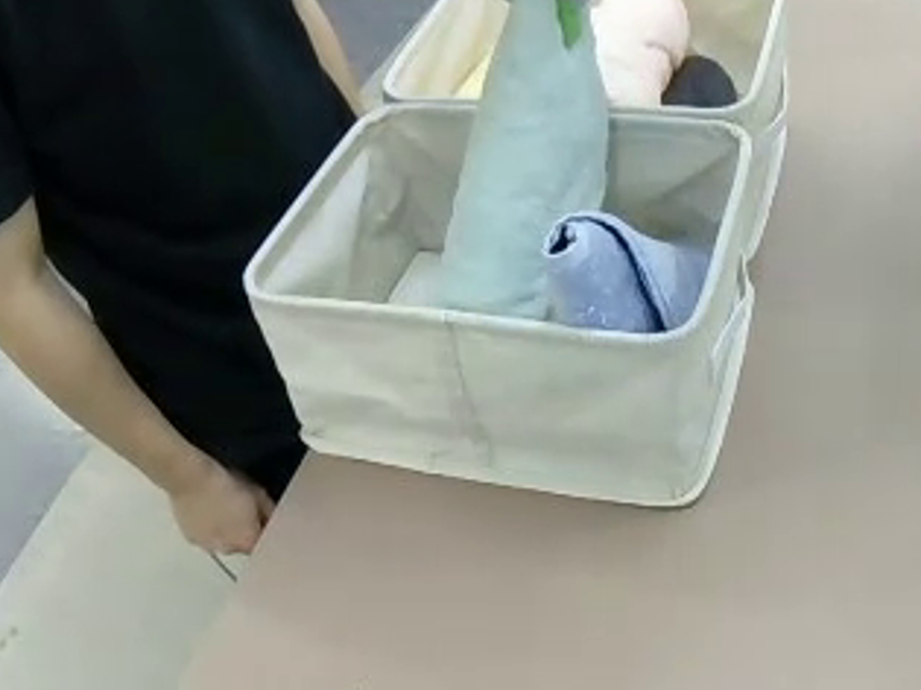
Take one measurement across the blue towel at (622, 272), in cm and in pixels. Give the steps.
True size ≈ 5.7 cm
Edges: (604, 327), (636, 230)
Size in the image = √((636 - 604)² + (327 - 230)²) = 102 px
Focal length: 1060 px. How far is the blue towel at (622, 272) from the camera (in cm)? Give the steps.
Depth = focal length × true size / size in the image = 1060 × 5.7 / 102 = 59.2 cm
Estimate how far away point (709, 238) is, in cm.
75.4
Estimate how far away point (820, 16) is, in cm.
104.6
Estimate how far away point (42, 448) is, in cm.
198.7
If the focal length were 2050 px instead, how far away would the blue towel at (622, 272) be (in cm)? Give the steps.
Depth = focal length × true size / size in the image = 2050 × 5.7 / 102 = 114.6 cm
